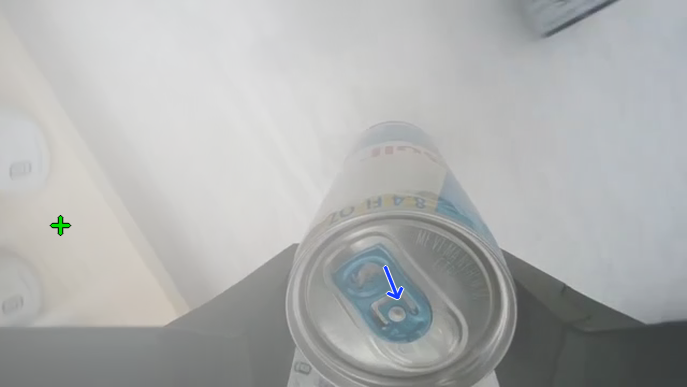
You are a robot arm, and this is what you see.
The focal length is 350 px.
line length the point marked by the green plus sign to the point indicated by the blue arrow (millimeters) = 235
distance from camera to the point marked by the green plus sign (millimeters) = 216
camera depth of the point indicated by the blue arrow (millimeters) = 80
